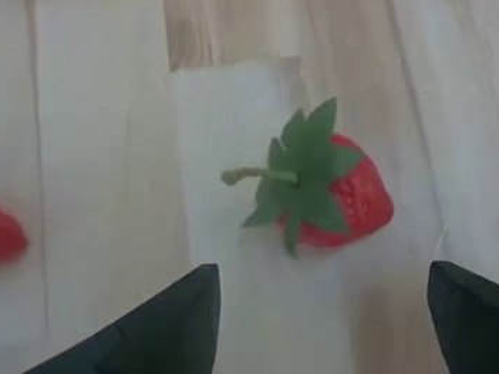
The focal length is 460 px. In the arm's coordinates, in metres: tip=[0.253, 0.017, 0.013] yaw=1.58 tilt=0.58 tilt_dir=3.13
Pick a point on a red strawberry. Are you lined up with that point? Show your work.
Red strawberry: at (322, 191)
Going straight down, the gripper lands at: (314, 284)
Gap right in the picture ≈ 0.000 m
Gap up in the picture ≈ 0.023 m
Picture right, in the arm's axes = (cos(yaw), sin(yaw)) = (cos(1.58), sin(1.58)) = (-0.009, 1.000)
Picture up, in the arm's axes = (-sin(yaw), cos(yaw)) = (-1.000, -0.009)
Move = gap right * picture right + gap up * picture up = 0.000 * (-0.009, 1.000) + 0.023 * (-1.000, -0.009) = (-0.023, 0.000) m
New position = tip + move = (0.253, 0.017) + (-0.023, 0.000) = (0.230, 0.017) m
Length of the move = sqrt((-0.023)^2 + 0.000^2) = 0.023 m
Lined up (within 0.02 m)? 0.023 >= 0.02, so no
